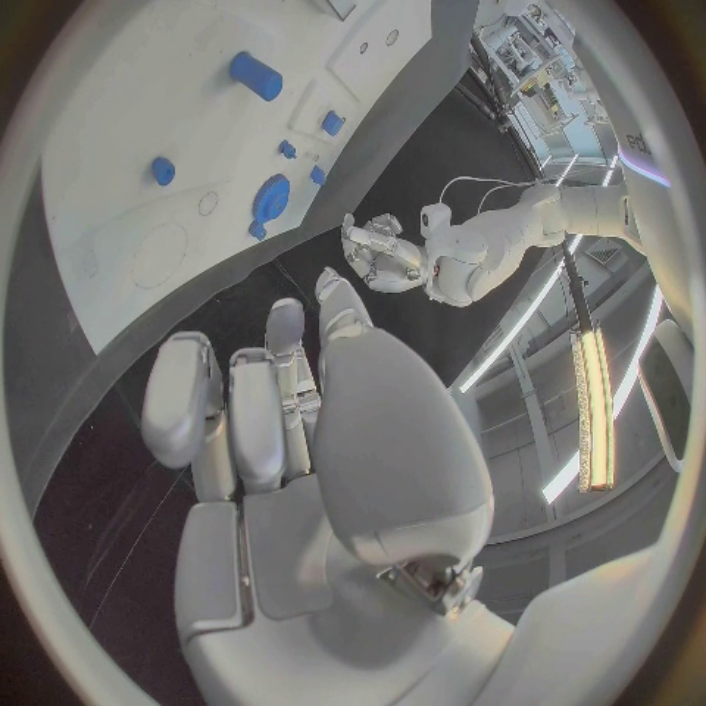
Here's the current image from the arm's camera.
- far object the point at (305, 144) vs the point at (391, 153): The point at (391, 153)
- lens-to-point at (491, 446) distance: 2.185 m
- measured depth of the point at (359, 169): 0.419 m
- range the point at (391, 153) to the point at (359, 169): 0.196 m
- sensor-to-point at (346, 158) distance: 0.320 m
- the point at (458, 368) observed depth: 1.213 m
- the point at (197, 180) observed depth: 0.109 m
